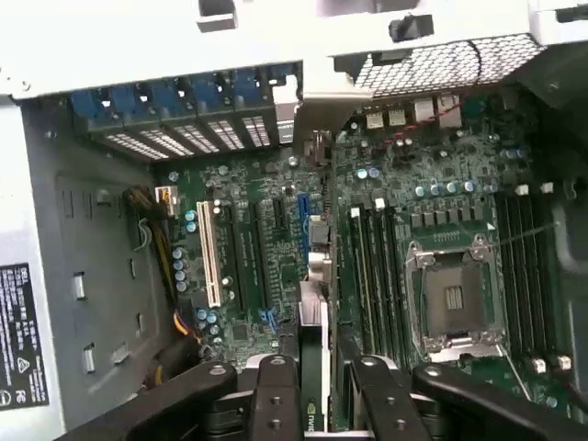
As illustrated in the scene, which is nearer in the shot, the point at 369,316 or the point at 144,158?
the point at 144,158

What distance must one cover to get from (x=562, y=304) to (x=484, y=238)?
86 mm

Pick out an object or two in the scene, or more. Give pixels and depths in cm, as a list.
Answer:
- CPU socket [455, 298]: 30.2 cm
- gpu [315, 317]: 14.2 cm

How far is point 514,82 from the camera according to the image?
0.26 m

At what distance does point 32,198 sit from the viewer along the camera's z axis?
16.0 centimetres

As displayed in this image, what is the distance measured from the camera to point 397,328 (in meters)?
0.30

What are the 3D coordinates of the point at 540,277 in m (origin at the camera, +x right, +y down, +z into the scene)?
(0.209, 0.045, 0.302)

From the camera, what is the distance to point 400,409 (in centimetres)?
8.0

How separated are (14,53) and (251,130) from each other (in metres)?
0.12

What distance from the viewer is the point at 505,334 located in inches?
11.89

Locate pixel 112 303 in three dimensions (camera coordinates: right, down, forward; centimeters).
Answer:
(-10.9, 4.7, 21.6)

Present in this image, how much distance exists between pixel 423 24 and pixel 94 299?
0.21m

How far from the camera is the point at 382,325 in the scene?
301mm

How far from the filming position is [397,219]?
302mm

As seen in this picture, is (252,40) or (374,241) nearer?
(252,40)

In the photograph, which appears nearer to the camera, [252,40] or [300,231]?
[252,40]

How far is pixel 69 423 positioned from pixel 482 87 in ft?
1.08

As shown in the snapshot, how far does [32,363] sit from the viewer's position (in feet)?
0.53
